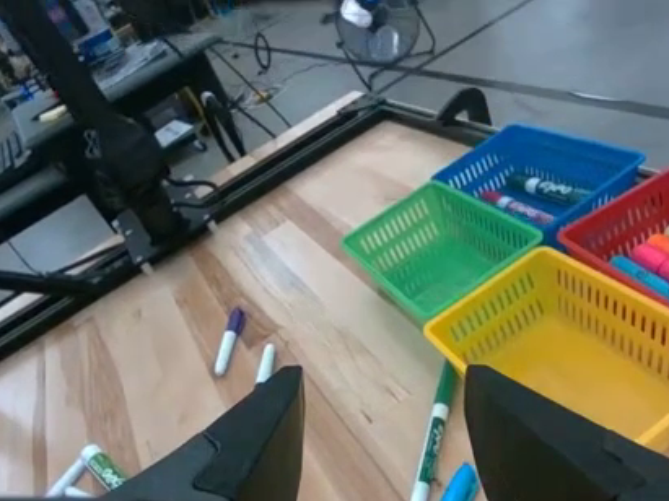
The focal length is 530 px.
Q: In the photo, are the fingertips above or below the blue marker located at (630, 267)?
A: Below.
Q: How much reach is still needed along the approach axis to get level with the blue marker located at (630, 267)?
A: 27.3 centimetres forward.
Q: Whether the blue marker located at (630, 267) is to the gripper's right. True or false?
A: True
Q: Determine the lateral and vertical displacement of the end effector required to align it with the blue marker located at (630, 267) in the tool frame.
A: 20.8 centimetres right, 6.3 centimetres down.
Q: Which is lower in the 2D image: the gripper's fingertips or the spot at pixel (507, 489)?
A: The spot at pixel (507, 489).
